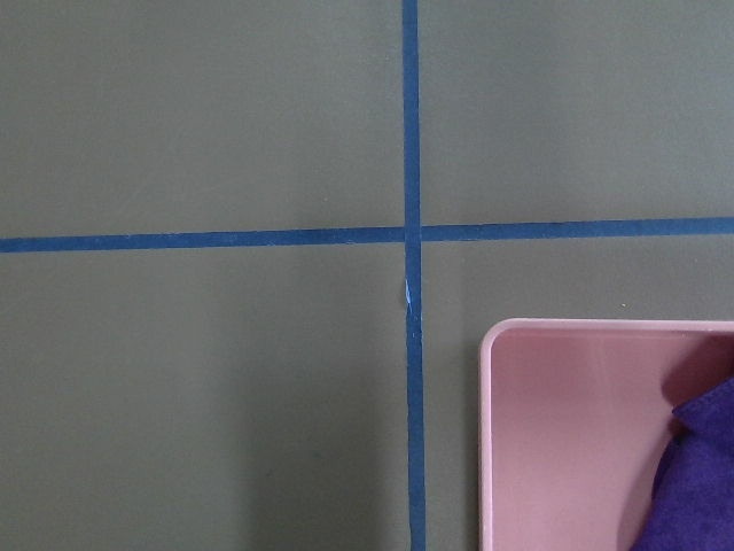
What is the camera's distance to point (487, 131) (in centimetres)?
33.7

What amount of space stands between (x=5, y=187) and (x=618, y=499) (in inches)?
17.69

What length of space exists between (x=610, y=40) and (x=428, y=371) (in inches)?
9.33

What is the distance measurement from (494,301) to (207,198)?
0.655 ft

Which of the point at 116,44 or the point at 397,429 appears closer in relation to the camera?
the point at 397,429

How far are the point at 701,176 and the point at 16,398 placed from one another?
465mm

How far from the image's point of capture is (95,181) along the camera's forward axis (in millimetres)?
363

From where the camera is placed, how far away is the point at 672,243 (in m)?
0.321

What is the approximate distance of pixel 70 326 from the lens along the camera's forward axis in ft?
1.174

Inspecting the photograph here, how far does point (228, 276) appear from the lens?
13.73 inches

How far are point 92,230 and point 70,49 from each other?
13.0cm

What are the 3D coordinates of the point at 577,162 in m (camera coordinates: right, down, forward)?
(0.130, -0.069, 0.330)

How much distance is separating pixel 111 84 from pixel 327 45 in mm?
152

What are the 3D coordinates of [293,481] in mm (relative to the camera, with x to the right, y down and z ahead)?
(-48, 131, 335)

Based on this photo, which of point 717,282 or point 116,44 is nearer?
point 717,282

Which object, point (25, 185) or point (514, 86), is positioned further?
point (25, 185)

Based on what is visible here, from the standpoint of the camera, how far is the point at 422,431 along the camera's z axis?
32.9 centimetres

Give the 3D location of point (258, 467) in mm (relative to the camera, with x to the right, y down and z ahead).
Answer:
(-70, 123, 338)

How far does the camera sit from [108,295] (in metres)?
0.357

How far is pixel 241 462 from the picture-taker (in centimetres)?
33.9

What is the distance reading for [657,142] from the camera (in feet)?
1.068
